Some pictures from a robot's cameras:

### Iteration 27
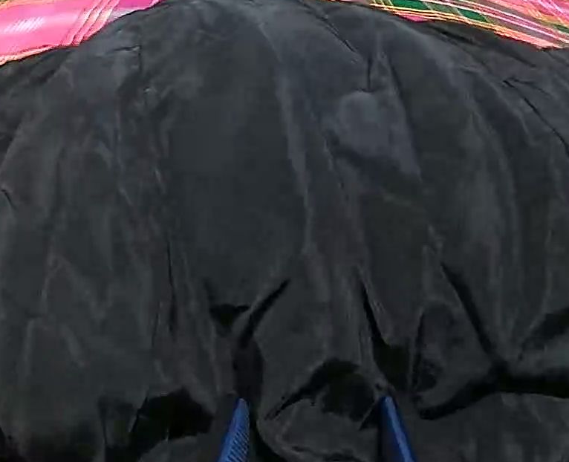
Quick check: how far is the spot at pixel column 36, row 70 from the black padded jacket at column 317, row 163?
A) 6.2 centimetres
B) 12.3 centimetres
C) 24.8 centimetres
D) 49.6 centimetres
B) 12.3 centimetres
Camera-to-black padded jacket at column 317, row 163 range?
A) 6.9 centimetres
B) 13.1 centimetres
B) 13.1 centimetres
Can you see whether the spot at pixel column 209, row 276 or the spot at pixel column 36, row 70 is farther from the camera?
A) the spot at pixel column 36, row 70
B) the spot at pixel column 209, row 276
A) the spot at pixel column 36, row 70
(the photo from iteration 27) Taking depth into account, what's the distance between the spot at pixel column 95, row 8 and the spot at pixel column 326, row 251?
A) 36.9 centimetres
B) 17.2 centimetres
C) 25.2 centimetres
A) 36.9 centimetres

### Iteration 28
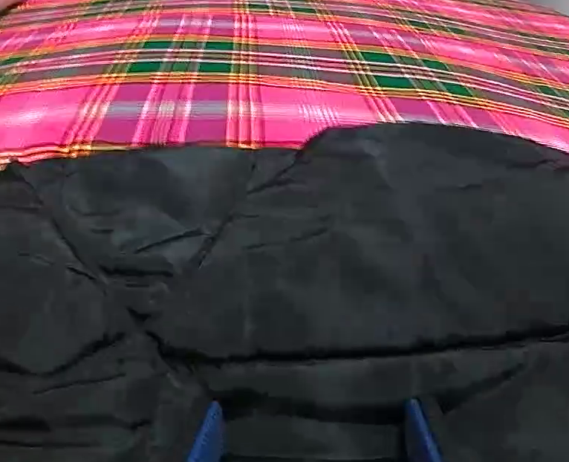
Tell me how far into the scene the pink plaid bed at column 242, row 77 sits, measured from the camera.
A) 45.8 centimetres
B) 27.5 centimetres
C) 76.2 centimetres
A) 45.8 centimetres
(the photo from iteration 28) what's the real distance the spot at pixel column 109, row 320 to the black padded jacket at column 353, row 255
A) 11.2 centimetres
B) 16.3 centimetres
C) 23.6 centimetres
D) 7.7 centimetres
D) 7.7 centimetres
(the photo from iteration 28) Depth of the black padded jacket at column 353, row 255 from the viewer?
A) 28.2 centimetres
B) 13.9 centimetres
B) 13.9 centimetres

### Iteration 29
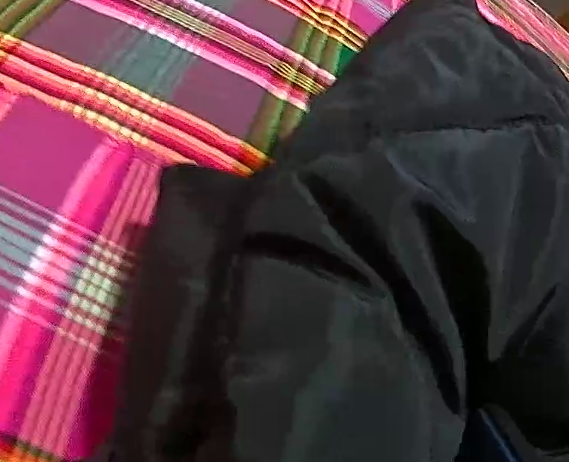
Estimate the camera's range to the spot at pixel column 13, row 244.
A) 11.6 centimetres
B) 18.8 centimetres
A) 11.6 centimetres
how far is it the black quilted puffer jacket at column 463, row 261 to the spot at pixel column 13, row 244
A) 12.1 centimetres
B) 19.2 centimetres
A) 12.1 centimetres

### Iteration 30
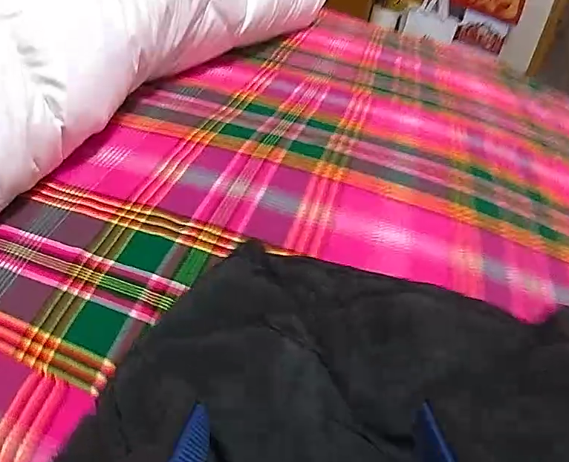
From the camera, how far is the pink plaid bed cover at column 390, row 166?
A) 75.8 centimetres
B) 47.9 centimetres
B) 47.9 centimetres
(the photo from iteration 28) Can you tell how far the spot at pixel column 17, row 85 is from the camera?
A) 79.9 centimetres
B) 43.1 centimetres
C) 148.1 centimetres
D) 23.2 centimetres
B) 43.1 centimetres
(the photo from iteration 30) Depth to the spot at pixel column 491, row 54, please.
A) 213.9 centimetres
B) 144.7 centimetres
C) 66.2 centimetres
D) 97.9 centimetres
A) 213.9 centimetres
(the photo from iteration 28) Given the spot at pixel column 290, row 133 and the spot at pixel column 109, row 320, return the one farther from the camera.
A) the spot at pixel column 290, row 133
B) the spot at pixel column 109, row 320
A) the spot at pixel column 290, row 133
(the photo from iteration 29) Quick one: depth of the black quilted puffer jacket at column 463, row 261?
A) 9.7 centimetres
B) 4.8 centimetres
A) 9.7 centimetres
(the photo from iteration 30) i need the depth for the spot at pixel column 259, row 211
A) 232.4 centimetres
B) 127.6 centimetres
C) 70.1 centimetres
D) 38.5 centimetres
D) 38.5 centimetres
